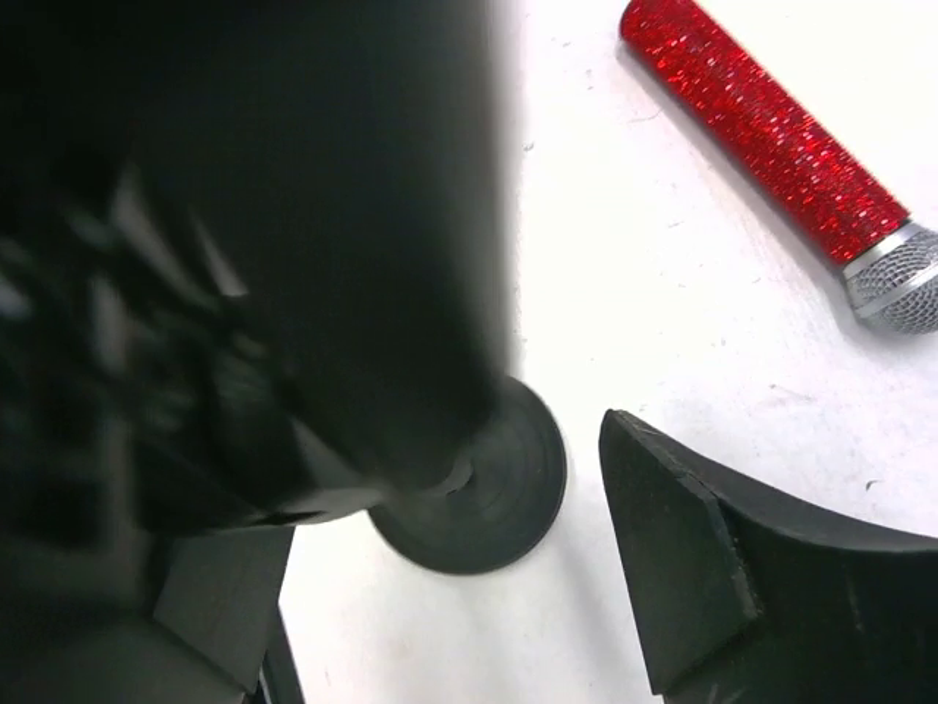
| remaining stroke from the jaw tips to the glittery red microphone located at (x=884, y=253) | 12.5 centimetres |
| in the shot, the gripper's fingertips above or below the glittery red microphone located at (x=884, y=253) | below |
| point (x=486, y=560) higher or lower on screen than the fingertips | lower |
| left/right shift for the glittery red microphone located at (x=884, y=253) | right by 19.9 centimetres |
